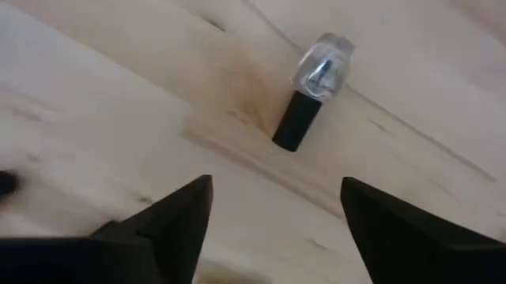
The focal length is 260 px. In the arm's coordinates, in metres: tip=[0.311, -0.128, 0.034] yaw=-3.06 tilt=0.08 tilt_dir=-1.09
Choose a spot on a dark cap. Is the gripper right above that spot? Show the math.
Dark cap: at (297, 122)
Going straight down, the gripper lands at: (272, 148)
Offset right in the image: about 0.014 m
Offset up in the image: about 0.018 m
Image right, in the arm's axes = (cos(yaw), sin(yaw)) = (cos(-3.06), sin(-3.06)) = (-0.997, -0.082)
Image up, in the arm's axes = (-sin(yaw), cos(yaw)) = (0.082, -0.997)
Move = offset right * image right + offset up * image up = 0.014 * (-0.997, -0.082) + 0.018 * (0.082, -0.997) = (-0.012, -0.019) m
Target = tip + move = (0.311, -0.128) + (-0.012, -0.019) = (0.299, -0.147) m
Distance to move = sqrt((-0.012)^2 + (-0.019)^2) = 0.022 m
Lined up (within 0.02 m)? 0.022 >= 0.02, so no
